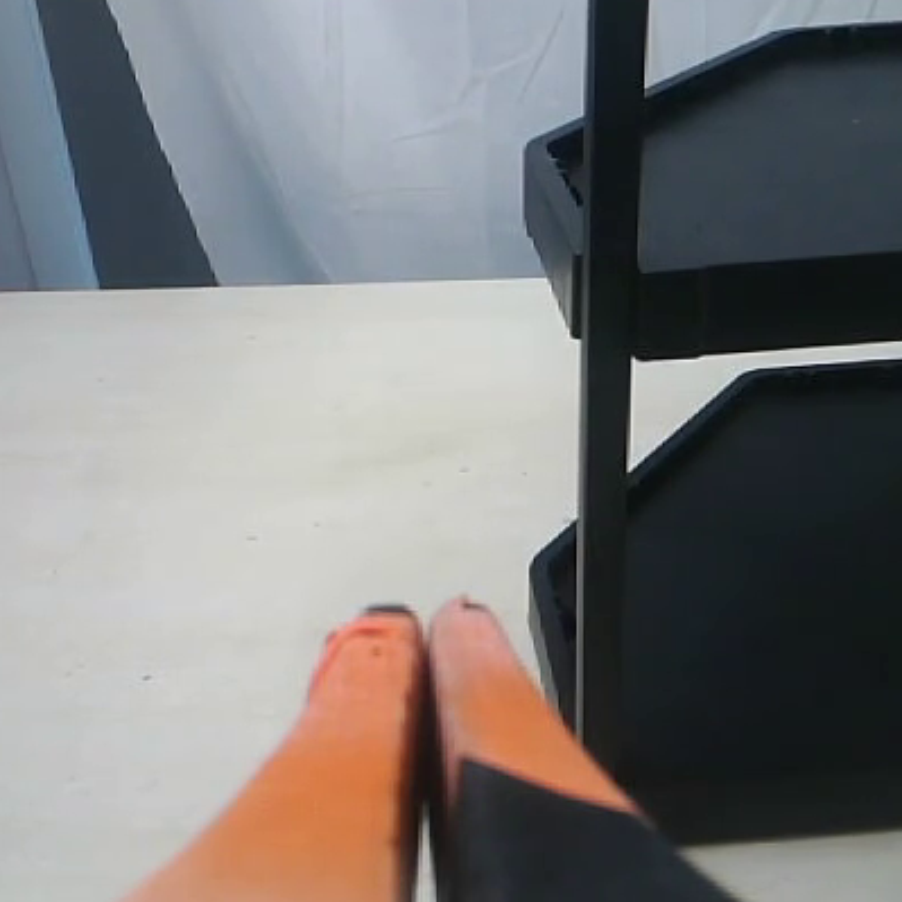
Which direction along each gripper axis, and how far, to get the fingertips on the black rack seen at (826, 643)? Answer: 14.1 centimetres right, 14.8 centimetres down, 23.2 centimetres forward
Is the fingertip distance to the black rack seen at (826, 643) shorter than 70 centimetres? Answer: yes
